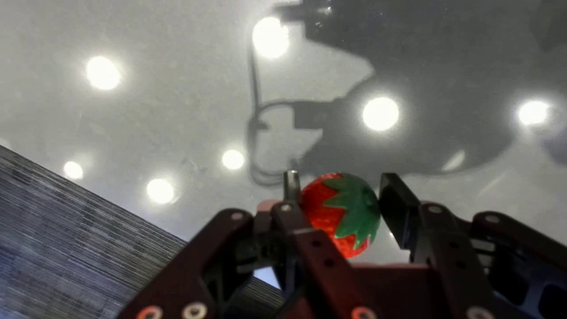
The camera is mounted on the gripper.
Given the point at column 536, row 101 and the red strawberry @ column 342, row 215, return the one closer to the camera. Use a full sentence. Of the point at column 536, row 101 and the red strawberry @ column 342, row 215, the one in front from the camera's view is the red strawberry @ column 342, row 215.
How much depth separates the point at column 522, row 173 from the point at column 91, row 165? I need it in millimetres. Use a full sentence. The point at column 91, row 165 is more remote from the camera than the point at column 522, row 173 by 70 mm.
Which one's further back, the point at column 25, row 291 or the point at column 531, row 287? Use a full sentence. Of the point at column 25, row 291 and the point at column 531, row 287, the camera is farther from the point at column 25, row 291.
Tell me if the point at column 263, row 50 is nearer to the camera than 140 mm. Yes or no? No.
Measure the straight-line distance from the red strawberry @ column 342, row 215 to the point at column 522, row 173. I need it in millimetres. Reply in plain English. Straight-line distance, the red strawberry @ column 342, row 215 to the point at column 522, row 173: 306 mm.
